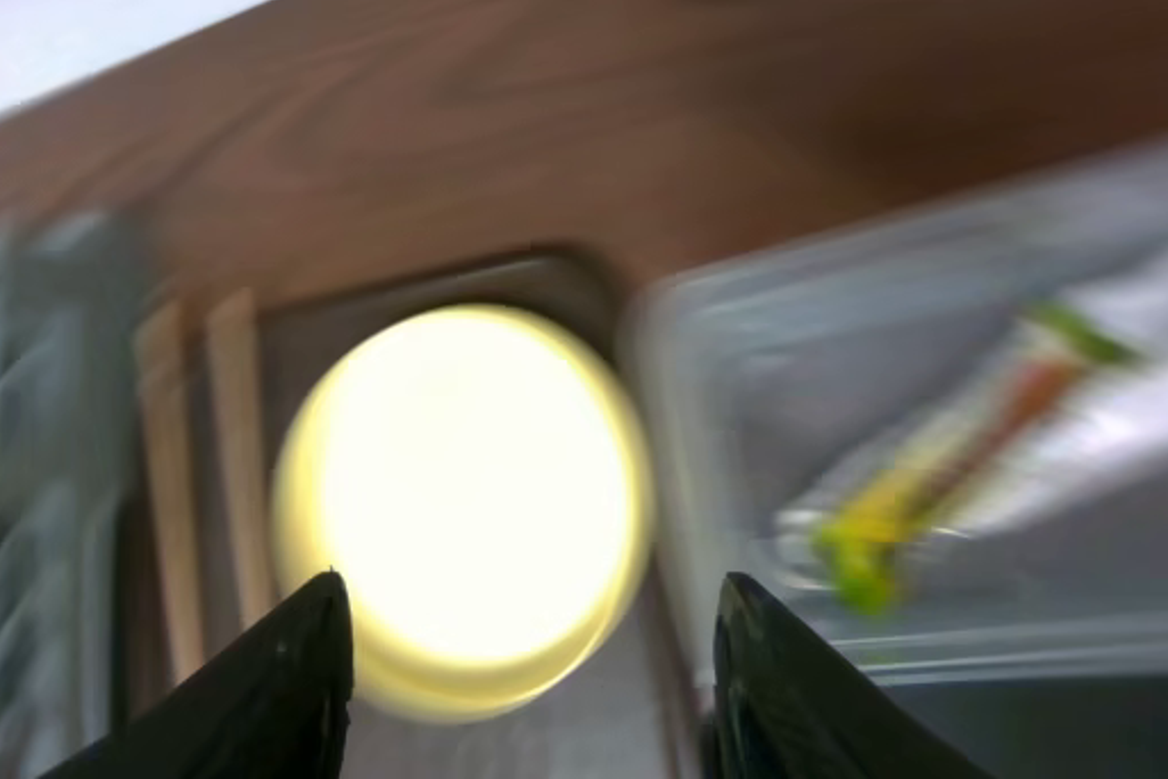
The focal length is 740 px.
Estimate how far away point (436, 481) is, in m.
0.369
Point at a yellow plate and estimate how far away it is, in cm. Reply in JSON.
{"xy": [463, 490], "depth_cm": 36.3}
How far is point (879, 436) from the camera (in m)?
0.304
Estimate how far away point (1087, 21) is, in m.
0.301
